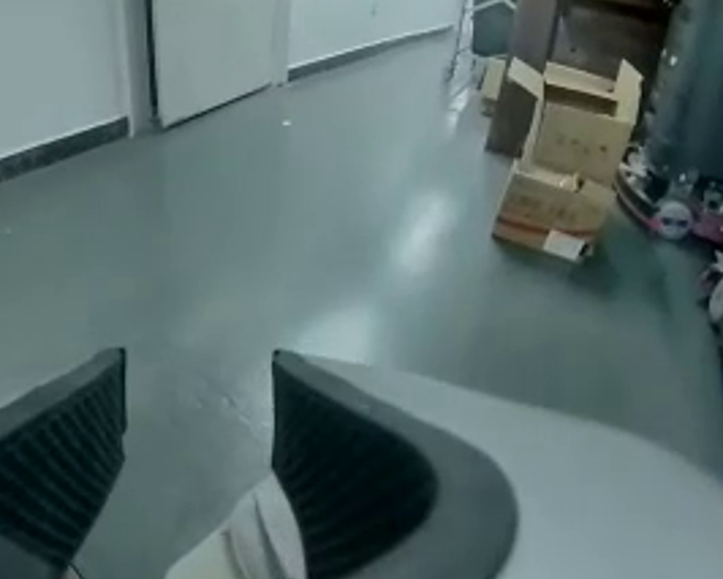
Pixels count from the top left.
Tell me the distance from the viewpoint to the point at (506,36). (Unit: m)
2.307 m
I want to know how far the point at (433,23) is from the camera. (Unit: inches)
148.6 in
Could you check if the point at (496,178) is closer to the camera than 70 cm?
no
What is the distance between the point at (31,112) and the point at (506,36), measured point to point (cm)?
259.6 cm
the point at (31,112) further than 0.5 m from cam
yes
